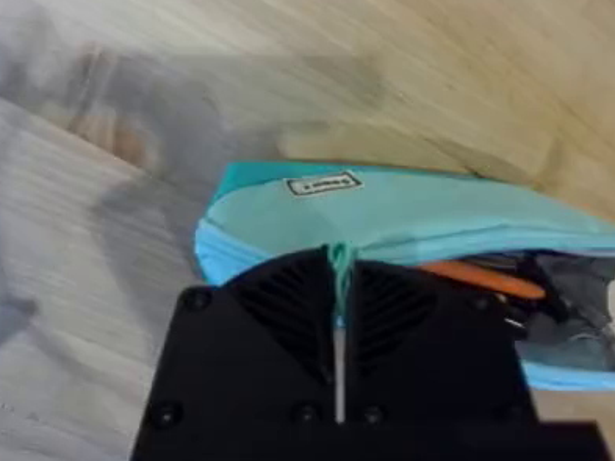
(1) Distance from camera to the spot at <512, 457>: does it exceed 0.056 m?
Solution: Yep.
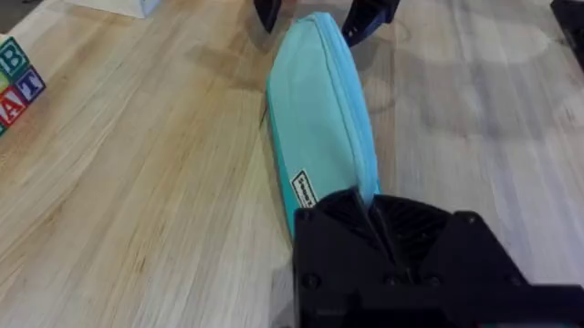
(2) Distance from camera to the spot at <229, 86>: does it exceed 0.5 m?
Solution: Nope.
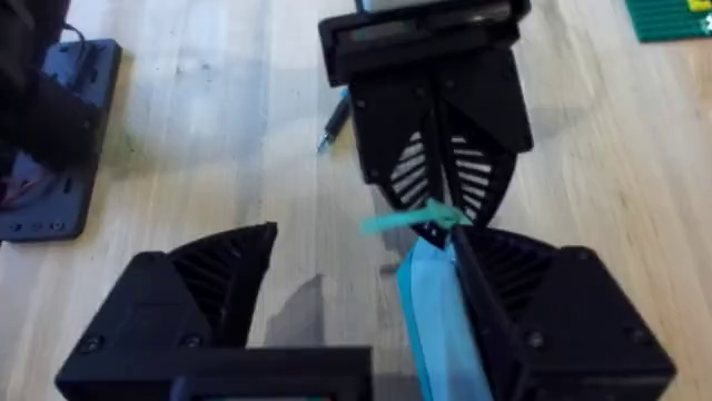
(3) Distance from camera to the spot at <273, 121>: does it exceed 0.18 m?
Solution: Yep.
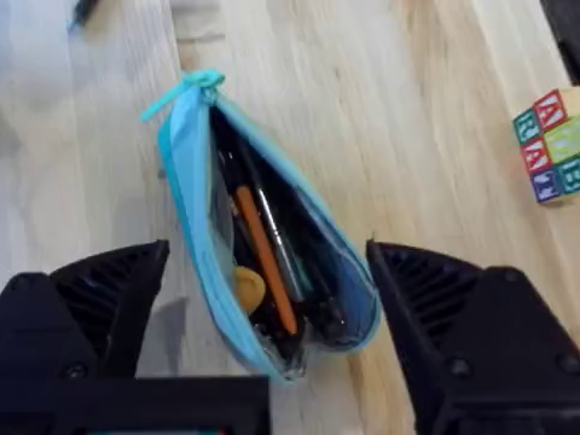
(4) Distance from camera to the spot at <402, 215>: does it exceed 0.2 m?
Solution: Yep.
